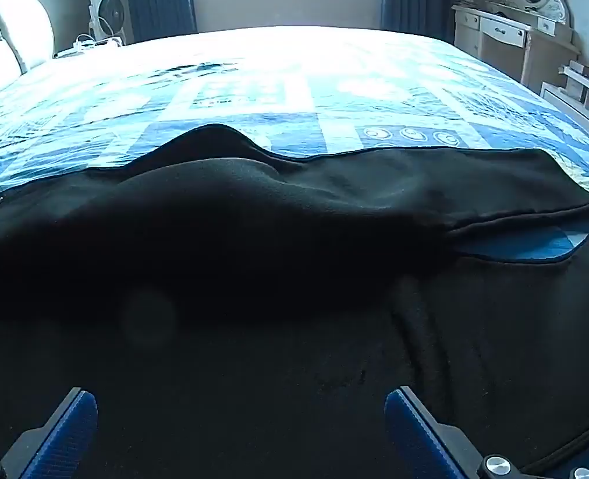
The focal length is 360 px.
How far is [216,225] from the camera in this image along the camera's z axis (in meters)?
0.203

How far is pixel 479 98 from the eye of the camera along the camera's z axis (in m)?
0.589

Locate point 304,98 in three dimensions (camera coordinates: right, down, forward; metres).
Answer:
(0.020, -0.211, 0.505)

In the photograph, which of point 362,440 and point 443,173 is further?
point 443,173

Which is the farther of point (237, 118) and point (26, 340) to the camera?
point (237, 118)

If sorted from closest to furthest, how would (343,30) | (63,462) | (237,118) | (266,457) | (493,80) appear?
(63,462) < (266,457) < (237,118) < (493,80) < (343,30)

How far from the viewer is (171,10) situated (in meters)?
2.352

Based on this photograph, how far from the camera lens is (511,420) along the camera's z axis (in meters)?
0.139

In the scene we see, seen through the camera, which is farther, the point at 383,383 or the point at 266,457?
the point at 383,383

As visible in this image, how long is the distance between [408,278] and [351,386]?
0.263 feet

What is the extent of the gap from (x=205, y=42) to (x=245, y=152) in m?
0.958

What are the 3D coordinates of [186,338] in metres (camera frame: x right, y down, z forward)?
(-0.056, 0.051, 0.174)

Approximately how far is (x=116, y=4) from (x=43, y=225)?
282.6 centimetres

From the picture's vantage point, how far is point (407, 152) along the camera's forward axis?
13.31 inches

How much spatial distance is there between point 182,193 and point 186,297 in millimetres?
63

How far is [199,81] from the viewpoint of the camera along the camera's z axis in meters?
0.611

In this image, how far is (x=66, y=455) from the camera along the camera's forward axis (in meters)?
0.069

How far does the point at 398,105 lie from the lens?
494 millimetres

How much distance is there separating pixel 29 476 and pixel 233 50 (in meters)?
0.990

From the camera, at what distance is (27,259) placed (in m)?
0.194

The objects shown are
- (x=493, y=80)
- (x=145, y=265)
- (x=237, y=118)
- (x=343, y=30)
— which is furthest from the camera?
(x=343, y=30)

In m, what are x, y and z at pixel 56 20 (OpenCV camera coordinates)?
(-1.427, -1.502, 1.601)

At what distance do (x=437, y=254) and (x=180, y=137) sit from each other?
0.703 ft
